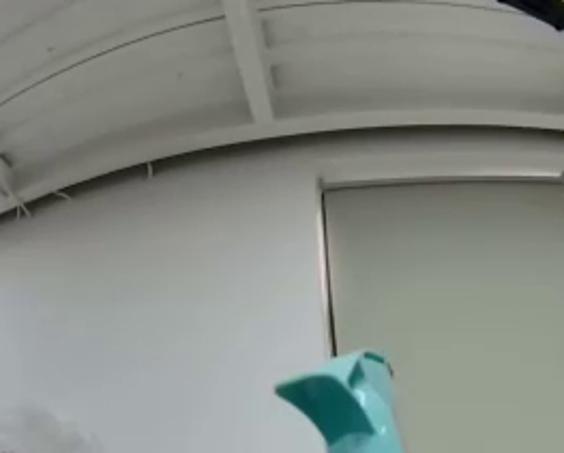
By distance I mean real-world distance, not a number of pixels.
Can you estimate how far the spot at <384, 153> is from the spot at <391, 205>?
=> 0.9 ft
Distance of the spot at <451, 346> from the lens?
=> 3.6 ft
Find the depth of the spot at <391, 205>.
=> 5.5 ft
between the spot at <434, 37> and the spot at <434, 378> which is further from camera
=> the spot at <434, 37>
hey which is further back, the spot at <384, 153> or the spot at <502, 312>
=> the spot at <384, 153>
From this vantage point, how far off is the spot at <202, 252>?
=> 5.0 ft
